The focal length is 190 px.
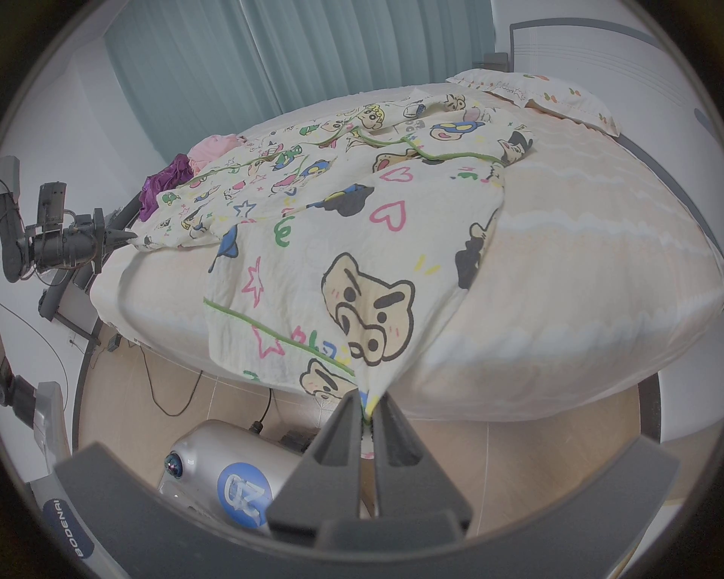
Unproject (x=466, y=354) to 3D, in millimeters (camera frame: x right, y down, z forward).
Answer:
(46, 28, 77)

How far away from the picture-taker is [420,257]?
88 mm

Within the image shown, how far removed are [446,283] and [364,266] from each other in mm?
38

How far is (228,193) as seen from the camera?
7.73 inches

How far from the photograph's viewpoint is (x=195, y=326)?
0.123m

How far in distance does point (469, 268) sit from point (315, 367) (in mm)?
87

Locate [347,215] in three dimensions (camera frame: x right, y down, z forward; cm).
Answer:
(-0.8, -4.4, 10.9)

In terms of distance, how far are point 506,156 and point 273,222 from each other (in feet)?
0.638

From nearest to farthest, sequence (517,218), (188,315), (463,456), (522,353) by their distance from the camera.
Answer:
(522,353) → (517,218) → (188,315) → (463,456)

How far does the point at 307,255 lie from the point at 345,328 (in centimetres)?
4.4

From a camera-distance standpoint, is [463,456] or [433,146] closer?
[433,146]

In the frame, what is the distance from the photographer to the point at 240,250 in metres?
0.104

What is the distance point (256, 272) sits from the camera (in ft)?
0.329

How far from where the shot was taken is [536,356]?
0.229 ft

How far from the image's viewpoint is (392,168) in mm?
128

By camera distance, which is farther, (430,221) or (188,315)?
(188,315)

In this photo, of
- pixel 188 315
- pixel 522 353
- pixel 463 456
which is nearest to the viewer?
pixel 522 353

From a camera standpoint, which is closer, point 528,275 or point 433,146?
point 528,275

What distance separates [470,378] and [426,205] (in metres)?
0.091

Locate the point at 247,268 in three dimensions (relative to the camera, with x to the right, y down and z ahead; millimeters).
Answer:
(-66, -12, 102)

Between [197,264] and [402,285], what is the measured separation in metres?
0.173

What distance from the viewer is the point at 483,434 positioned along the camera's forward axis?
33.3 cm

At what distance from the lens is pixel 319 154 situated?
0.194 meters
